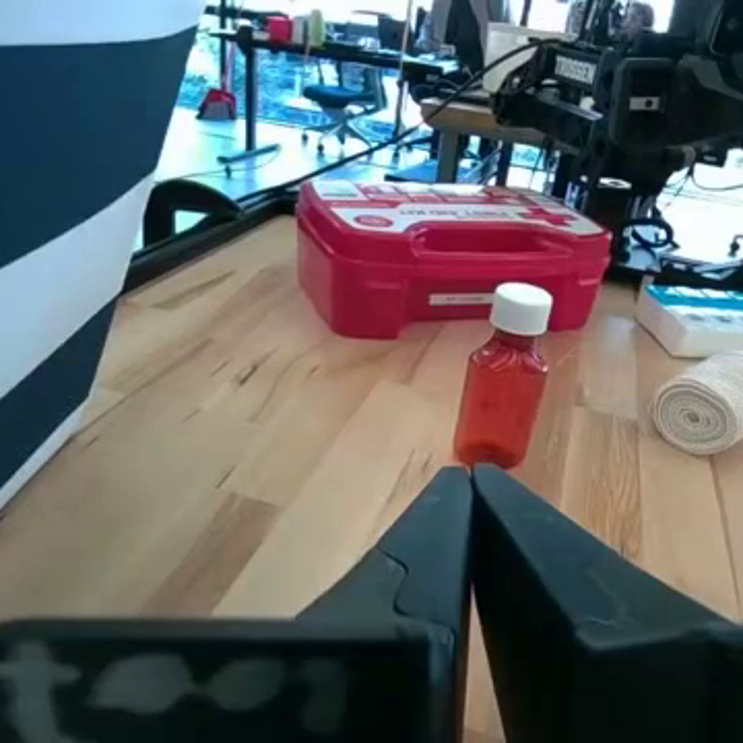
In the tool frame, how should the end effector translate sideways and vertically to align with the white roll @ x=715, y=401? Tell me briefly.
It's 7.0 inches right and 3.9 inches down.
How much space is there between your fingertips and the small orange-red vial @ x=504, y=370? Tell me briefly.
I estimate 9.9 inches.
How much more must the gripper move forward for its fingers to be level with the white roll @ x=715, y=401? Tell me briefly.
About 11.5 inches.
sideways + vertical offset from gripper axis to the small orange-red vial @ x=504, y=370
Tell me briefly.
Move the gripper 1.4 inches right and 2.5 inches down.
